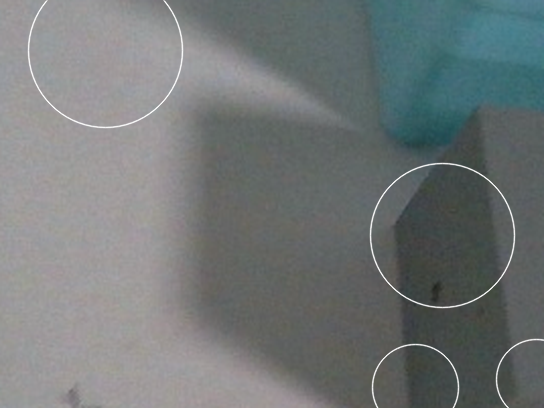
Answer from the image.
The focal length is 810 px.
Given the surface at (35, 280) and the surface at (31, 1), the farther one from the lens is the surface at (31, 1).
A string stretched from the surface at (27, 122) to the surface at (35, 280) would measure 2.5 inches.
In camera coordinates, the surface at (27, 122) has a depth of 12.0 inches.
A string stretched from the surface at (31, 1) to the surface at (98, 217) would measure 3.9 inches.
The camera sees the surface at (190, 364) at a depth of 10.6 inches.
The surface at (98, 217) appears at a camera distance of 11.4 inches.
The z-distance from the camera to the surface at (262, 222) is 11.9 inches.
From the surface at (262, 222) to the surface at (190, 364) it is 2.4 inches.
